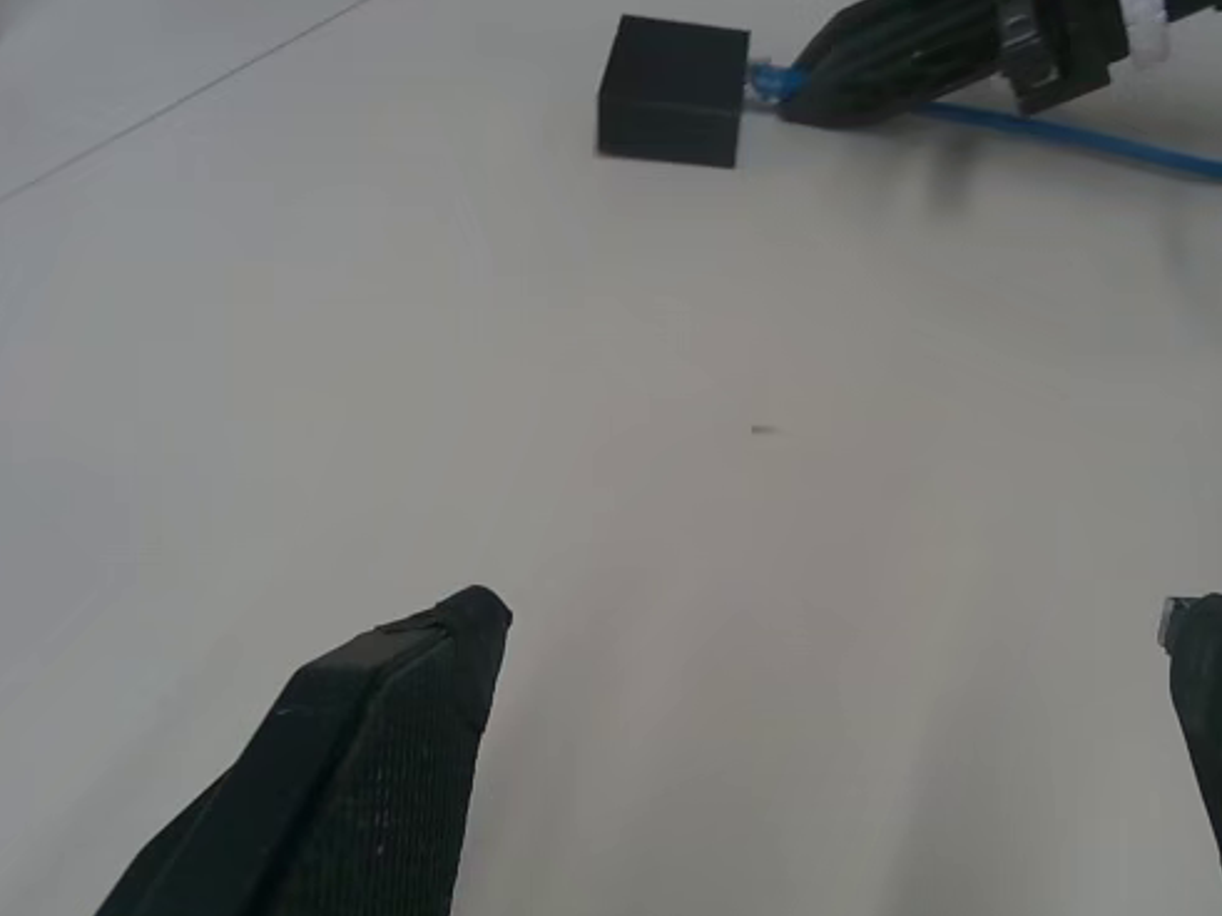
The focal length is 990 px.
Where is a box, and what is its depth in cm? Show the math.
Location: (678, 123)
Opposite edges: (602, 83), (742, 102)
Size in the image = sqrt((742 - 602)^2 + (102 - 83)^2) = 141 px
Physical size ≈ 4.3 cm
Distance from the camera = focal length * physical size / size in the image = 990 * 4.3 / 141 = 30.2 cm
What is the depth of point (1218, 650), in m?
0.090
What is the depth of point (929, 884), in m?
0.163
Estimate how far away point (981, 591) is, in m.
0.201
